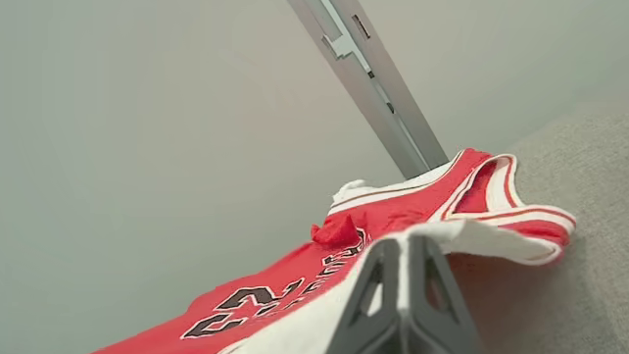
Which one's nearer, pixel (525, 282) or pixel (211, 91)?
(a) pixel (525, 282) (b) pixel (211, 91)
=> (a)
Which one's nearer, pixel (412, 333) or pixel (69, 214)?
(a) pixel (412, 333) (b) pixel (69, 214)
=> (a)
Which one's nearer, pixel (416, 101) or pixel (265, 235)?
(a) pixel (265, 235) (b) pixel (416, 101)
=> (b)
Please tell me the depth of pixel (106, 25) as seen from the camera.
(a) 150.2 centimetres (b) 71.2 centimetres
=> (b)
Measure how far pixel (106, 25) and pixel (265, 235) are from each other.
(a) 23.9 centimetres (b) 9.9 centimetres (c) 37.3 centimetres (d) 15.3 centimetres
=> (c)
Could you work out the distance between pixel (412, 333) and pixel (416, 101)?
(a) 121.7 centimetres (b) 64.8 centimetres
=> (b)
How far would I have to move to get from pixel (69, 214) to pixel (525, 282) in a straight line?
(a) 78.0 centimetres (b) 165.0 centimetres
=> (a)
